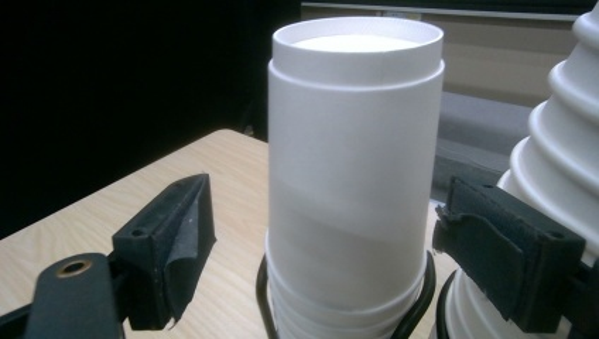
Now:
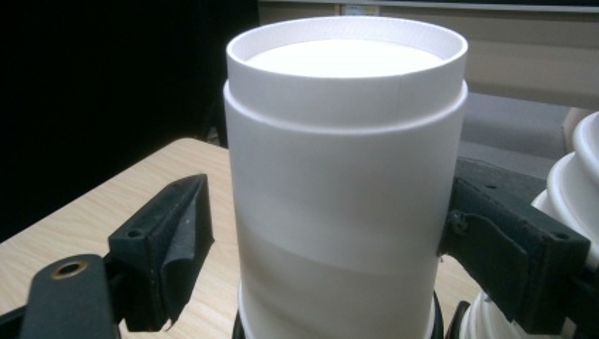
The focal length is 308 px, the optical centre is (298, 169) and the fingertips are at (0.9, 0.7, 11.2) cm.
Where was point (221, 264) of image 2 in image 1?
[249, 240]
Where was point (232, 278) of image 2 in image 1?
[258, 253]
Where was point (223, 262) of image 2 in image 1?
[251, 238]
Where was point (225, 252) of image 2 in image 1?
[253, 230]
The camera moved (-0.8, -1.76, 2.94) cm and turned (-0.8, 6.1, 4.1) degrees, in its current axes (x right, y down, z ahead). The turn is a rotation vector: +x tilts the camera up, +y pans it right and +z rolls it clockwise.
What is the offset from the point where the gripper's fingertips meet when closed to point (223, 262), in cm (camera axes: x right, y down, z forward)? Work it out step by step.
Match in image 1: (251, 238)
Lens distortion: small
With the camera's turn undone = (251, 238) rotated by (0.8, -6.1, -4.1) degrees = (222, 239)
Shift in y = 239 - 262 = -23 px
Pixels from centre = 239 - 169 = 70 px
Depth = (focal length * move down - pixels from centre * move ahead) / shift = (308 * (-1.76) - 70 * 2.94) / (-23) = (-542.08 - 205.8) / (-23) = -747.88 / (-23) = 32.5 cm
Right of the camera = (x - centre x) * depth / focal length = (223 - 298) * 32.5 / 308 = -7.9 cm
Down from the camera = (y - centre y) * depth / focal length = (262 - 169) * 32.5 / 308 = 9.8 cm
Offset = (right, down, depth) - fingertips = (-7.9, 9.8, 32.5) - (0.9, 0.7, 11.2) = (-8.8, 9.1, 21.3) cm
Between the fingers? no
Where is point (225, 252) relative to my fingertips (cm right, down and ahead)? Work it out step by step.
Match in image 1: (253, 230)
Lens distortion: small
With the camera's turn undone = (253, 230) rotated by (0.8, -6.1, -4.1) degrees = (224, 231)
Shift in y = 231 - 252 = -21 px
Pixels from centre = 231 - 169 = 62 px
Depth = (focal length * move down - pixels from centre * move ahead) / shift = (308 * (-1.76) - 62 * 2.94) / (-21) = (-542.08 - 182.28) / (-21) = -724.36 / (-21) = 34.5 cm
Right of the camera = (x - centre x) * depth / focal length = (225 - 298) * 34.5 / 308 = -8.2 cm
Down from the camera = (y - centre y) * depth / focal length = (252 - 169) * 34.5 / 308 = 9.3 cm
Offset = (right, down, depth) - fingertips = (-8.2, 9.3, 34.5) - (0.9, 0.7, 11.2) = (-9.1, 8.6, 23.3) cm
Between the fingers? no
